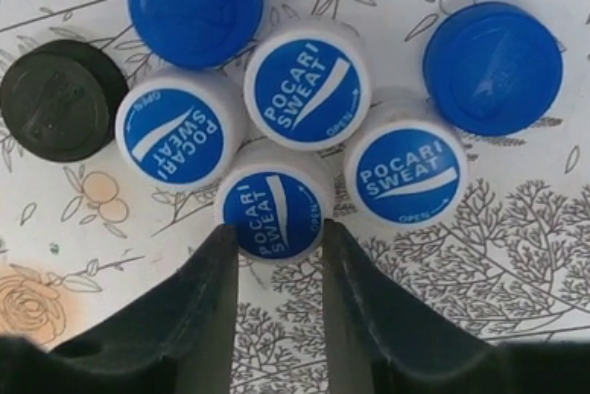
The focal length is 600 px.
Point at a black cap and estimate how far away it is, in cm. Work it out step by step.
Position in the image: (61, 95)
Endpoints: (42, 157), (78, 42)
Apparent size = √((78 − 42)² + (157 − 42)²) = 121 px
True size ≈ 3.1 cm
Distance from the camera = focal length × true size ÷ apparent size = 600 × 3.1 ÷ 121 = 15.4 cm
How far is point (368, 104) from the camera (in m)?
0.136
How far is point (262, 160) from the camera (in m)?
0.143
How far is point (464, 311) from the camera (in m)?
0.172
